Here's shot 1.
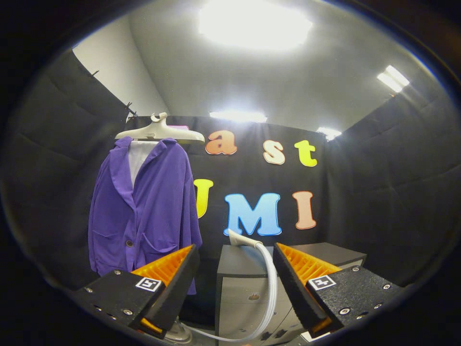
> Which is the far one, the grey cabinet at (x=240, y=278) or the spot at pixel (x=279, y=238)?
The spot at pixel (x=279, y=238)
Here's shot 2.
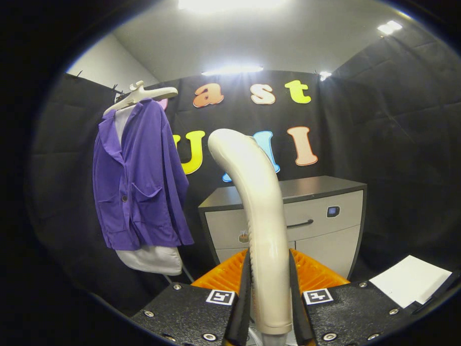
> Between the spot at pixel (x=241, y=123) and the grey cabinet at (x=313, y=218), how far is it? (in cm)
83.2 cm
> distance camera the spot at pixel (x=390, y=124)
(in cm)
46.6 cm
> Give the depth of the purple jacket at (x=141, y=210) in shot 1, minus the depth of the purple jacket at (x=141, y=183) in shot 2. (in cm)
-9.2 cm
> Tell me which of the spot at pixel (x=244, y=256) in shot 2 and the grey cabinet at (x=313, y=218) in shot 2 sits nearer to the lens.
The spot at pixel (x=244, y=256) in shot 2
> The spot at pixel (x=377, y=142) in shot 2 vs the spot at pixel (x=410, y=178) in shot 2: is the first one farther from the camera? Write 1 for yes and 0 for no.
1
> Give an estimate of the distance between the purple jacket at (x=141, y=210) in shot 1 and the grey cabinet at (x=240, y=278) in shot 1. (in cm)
34.5 cm
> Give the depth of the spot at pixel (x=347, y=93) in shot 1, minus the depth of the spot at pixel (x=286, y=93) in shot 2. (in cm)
73.8 cm
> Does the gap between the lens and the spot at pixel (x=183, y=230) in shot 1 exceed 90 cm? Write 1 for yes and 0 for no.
0
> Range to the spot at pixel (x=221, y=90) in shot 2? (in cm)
110.4 cm
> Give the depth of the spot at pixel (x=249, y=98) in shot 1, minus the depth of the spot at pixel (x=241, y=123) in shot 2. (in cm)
151.2 cm
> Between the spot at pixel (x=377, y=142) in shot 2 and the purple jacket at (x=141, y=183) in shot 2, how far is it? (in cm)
104.9 cm
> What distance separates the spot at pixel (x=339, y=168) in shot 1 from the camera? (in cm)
97.3 cm
